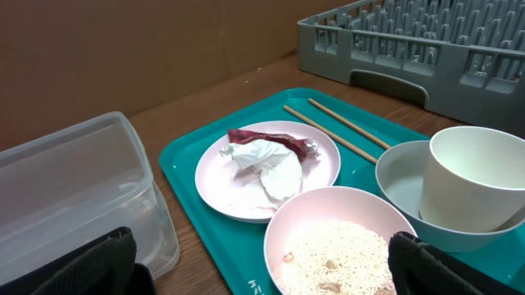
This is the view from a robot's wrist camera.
How far in the gripper's pointing direction does the tray at (185,164) lie beyond the fingertips? 0.276 meters
Is the round bowl at (284,215) within 0.05 meters of the gripper's line of approach? no
To center the gripper on the tray at (185,164), go left or right? left
how much further forward from the fingertips to the round bowl at (284,215) 0.129 meters
